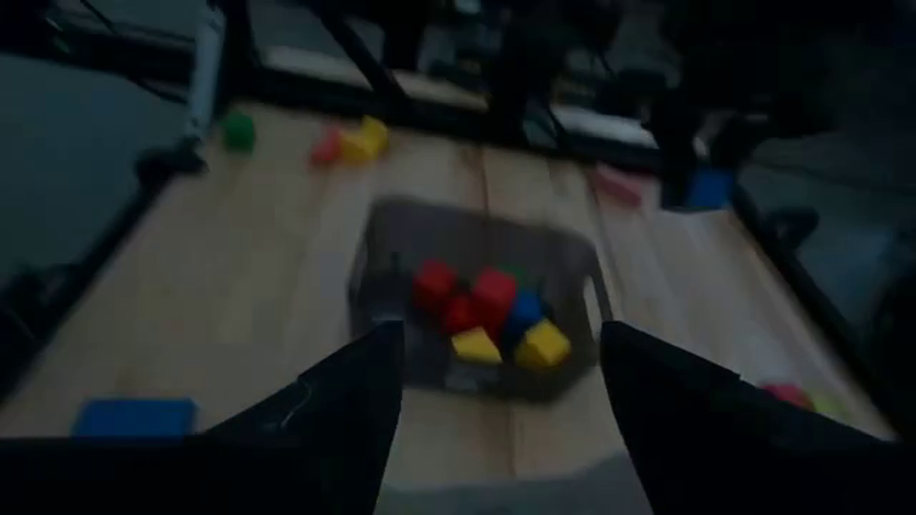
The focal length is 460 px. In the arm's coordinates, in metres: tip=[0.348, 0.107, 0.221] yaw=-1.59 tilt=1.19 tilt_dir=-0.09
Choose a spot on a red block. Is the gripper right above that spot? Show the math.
Red block: pixel (434, 281)
Spot straight below the gripper: below the picture
Offset right in the picture ≈ 0.000 m
Offset up in the picture ≈ 0.208 m
Picture right, in the arm's axes = (cos(yaw), sin(yaw)) = (cos(-1.59), sin(-1.59)) = (-0.019, -1.000)
Picture up, in the arm's axes = (-sin(yaw), cos(yaw)) = (1.000, -0.019)
Move = offset right * picture right + offset up * picture up = 0.000 * (-0.019, -1.000) + 0.208 * (1.000, -0.019) = (0.208, -0.004) m
Target = tip + move = (0.348, 0.107) + (0.208, -0.004) = (0.556, 0.103) m
Distance to move = sqrt(0.208^2 + (-0.004)^2) = 0.208 m
Lined up (within 0.02 m)? 0.208 >= 0.02, so no
